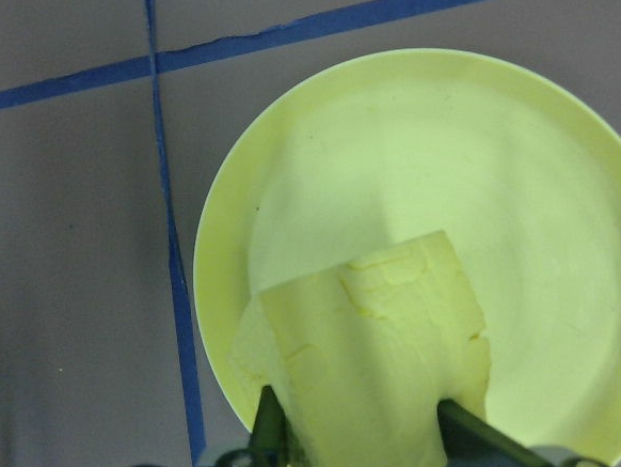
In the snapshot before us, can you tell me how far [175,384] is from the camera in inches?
10.41

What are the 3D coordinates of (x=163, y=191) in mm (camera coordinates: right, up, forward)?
(-75, 21, 255)

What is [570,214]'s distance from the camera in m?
0.187

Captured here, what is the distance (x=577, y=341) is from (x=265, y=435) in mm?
133

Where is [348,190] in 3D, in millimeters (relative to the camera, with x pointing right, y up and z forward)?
(17, 19, 217)

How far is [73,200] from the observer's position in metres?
0.277

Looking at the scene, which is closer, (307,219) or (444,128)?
(444,128)

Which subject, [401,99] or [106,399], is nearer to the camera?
[401,99]

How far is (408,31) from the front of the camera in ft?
0.669

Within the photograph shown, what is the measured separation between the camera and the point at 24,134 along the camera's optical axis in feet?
0.938

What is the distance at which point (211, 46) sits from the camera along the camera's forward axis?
237 mm

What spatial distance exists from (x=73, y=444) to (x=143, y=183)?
164mm

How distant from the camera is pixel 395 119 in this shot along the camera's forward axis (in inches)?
8.09

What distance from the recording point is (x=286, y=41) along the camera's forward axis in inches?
8.79

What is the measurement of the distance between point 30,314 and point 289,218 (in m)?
0.181

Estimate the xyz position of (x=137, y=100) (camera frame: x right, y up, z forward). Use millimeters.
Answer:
(-89, 68, 255)

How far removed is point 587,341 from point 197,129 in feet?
0.642

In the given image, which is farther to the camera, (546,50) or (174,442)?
(174,442)

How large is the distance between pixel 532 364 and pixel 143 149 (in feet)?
0.687

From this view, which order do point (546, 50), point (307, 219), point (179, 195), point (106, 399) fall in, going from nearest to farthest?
point (546, 50), point (307, 219), point (179, 195), point (106, 399)

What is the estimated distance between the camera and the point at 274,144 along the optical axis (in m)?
0.218

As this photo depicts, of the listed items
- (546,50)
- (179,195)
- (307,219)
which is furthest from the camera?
(179,195)
